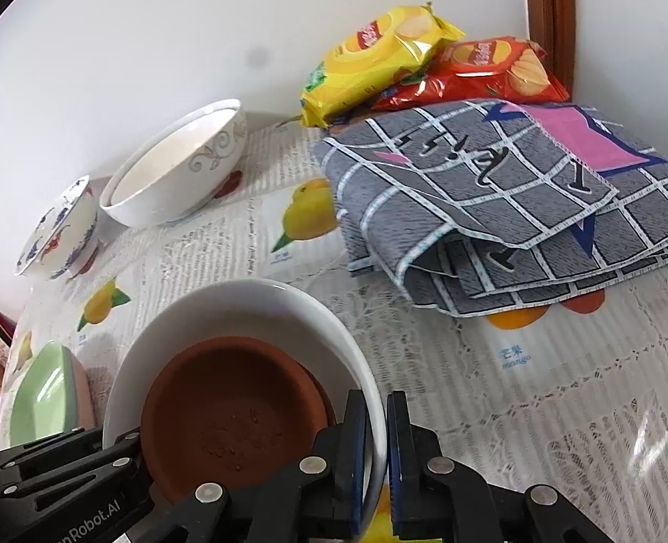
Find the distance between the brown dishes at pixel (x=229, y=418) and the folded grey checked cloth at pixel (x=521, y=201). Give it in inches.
7.7
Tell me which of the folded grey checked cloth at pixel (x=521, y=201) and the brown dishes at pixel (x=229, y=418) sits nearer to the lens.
brown dishes
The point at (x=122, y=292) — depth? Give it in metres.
0.289
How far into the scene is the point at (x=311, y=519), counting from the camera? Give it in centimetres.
5.8
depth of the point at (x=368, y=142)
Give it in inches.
9.3
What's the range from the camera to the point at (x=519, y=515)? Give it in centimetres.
5.1
